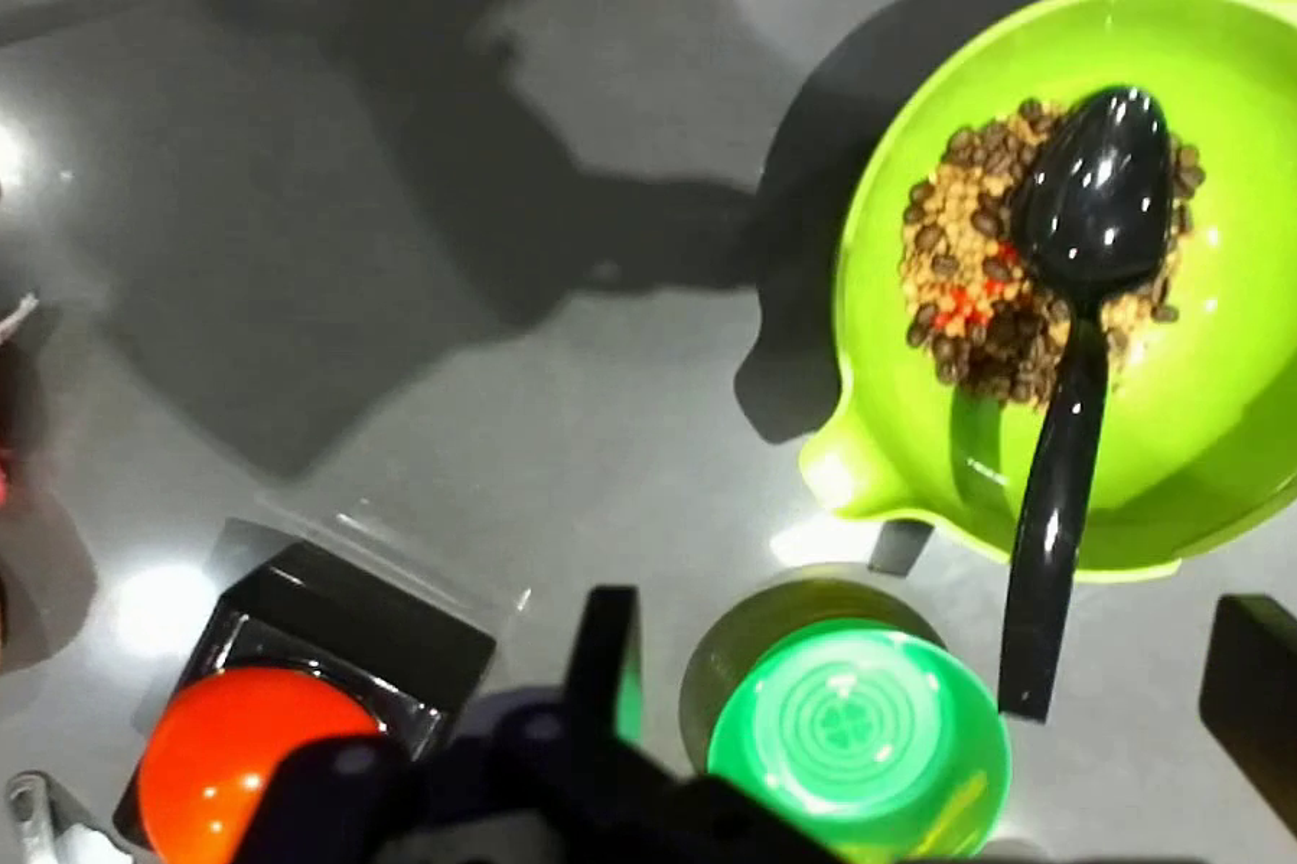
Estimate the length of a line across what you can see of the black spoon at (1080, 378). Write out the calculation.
Real size: about 18.5 cm
Edges: (1065, 626), (1099, 92)
Size in pixels = sqrt((1099 - 1065)^2 + (626 - 92)^2) = 535 px
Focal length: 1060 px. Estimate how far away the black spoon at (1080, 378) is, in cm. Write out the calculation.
Depth = focal length * real size / size in pixels = 1060 * 18.5 / 535 = 36.7 cm
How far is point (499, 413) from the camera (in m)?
0.43
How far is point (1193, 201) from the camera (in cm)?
39.7
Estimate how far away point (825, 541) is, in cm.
44.3
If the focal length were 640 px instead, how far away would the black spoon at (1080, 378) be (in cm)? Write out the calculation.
Depth = focal length * real size / size in pixels = 640 * 18.5 / 535 = 22.1 cm
